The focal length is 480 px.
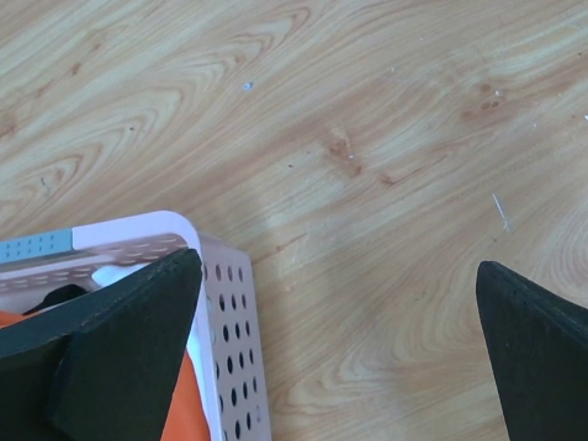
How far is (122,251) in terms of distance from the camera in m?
0.248

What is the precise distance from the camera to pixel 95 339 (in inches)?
3.63

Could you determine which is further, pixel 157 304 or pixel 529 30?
pixel 529 30

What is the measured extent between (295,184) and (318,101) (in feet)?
0.177

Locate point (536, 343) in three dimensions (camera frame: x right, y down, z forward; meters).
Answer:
(0.052, 0.027, 0.100)

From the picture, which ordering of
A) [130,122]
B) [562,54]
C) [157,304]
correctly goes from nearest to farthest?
[157,304] → [562,54] → [130,122]

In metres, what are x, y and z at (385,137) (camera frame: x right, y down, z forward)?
(0.055, -0.050, 0.284)

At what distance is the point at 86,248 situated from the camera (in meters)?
0.236

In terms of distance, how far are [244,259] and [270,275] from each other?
21 mm

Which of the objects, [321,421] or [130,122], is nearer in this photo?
[321,421]

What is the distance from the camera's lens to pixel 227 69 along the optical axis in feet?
1.056

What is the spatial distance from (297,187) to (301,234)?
2.9 cm

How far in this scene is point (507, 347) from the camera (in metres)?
0.117

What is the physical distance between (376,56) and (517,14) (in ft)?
0.282

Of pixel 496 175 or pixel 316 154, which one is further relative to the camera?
pixel 316 154

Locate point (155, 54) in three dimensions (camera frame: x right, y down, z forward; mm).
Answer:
(-96, -115, 340)

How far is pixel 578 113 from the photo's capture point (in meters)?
0.252

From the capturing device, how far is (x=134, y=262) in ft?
0.890

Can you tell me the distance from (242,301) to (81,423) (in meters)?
0.183

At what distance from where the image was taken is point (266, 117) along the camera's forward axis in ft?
1.012

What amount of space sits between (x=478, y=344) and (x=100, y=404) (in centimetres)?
21.1

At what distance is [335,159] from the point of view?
0.956 feet

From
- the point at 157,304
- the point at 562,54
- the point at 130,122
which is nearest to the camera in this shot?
the point at 157,304
